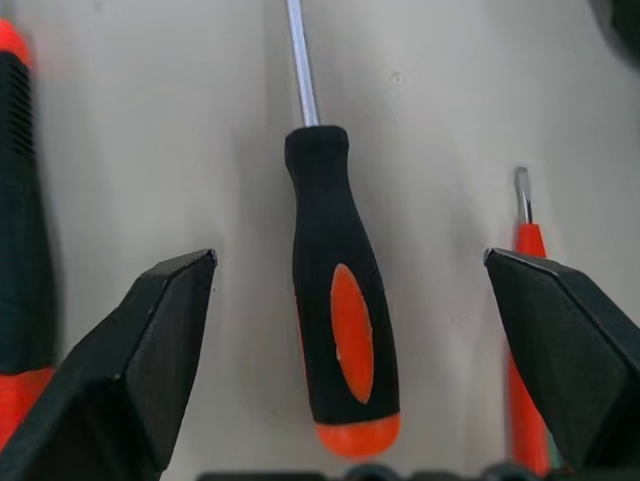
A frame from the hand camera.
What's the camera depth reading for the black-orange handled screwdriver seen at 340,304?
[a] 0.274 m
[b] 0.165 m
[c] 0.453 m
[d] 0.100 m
[d]
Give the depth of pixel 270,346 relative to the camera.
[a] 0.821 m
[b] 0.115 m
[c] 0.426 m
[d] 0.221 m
[b]
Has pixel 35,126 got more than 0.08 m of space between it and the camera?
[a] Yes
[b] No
[a]
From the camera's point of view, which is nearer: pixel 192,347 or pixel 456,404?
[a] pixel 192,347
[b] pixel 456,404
[a]
